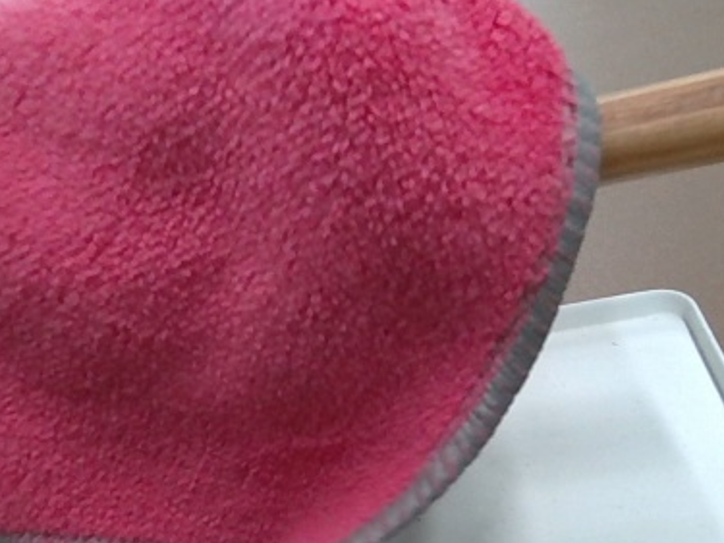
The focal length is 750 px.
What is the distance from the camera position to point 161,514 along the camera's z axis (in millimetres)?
133

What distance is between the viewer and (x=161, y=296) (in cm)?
12.4

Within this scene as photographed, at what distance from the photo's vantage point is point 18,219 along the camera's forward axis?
12.3 cm

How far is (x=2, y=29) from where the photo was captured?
125mm

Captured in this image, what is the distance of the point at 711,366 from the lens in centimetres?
20.4

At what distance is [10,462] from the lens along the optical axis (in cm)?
12.9

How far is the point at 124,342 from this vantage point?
125 mm

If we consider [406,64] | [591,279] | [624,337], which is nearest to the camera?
[406,64]

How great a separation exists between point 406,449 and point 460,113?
0.055 m

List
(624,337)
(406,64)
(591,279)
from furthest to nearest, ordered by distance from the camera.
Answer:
1. (591,279)
2. (624,337)
3. (406,64)

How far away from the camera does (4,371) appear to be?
128 mm

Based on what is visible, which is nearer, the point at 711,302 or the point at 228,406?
the point at 228,406

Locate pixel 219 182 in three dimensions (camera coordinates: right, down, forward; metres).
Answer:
(-0.023, -0.014, 0.120)

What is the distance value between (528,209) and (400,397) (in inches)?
1.45

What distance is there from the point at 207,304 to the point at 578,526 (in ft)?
0.342

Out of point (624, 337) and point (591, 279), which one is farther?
point (591, 279)

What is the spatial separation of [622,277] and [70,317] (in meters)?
0.189

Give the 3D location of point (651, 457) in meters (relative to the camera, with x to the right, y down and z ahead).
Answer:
(0.071, 0.046, 0.184)

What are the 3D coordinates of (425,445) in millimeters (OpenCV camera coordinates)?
(11, 29, 124)

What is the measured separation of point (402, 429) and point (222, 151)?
2.15 inches

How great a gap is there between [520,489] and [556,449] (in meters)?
0.016

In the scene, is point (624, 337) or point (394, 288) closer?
point (394, 288)

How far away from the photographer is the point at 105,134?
0.121 metres
